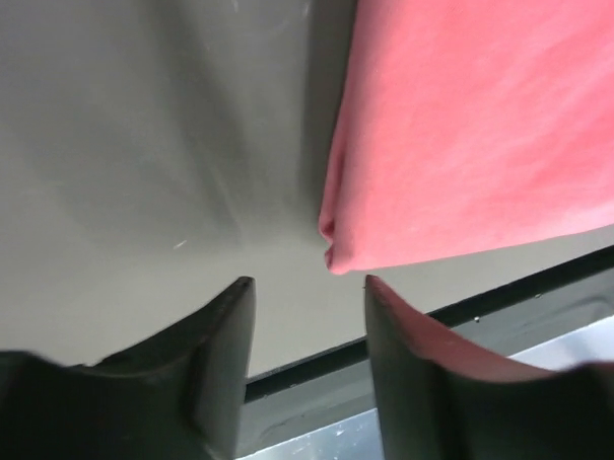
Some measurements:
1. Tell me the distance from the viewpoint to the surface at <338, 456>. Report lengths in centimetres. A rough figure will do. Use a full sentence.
The surface at <338, 456> is at a depth of 49cm.
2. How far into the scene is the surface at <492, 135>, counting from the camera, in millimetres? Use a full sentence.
The surface at <492, 135> lies at roughly 135mm from the camera.
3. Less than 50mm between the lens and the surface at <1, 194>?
no
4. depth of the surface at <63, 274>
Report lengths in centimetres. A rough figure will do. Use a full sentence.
From where the picture was taken, the surface at <63, 274> is about 15cm away.
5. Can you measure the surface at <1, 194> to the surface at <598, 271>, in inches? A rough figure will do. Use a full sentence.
A string stretched from the surface at <1, 194> to the surface at <598, 271> would measure 15in.
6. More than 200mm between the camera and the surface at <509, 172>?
no
